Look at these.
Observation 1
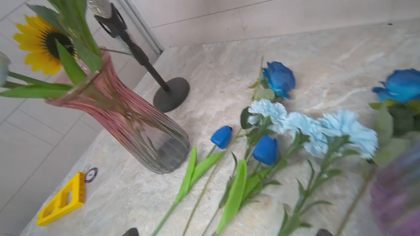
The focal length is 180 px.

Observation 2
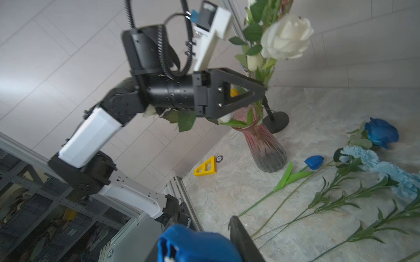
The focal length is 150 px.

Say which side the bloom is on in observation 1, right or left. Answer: right
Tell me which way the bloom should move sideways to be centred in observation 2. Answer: left
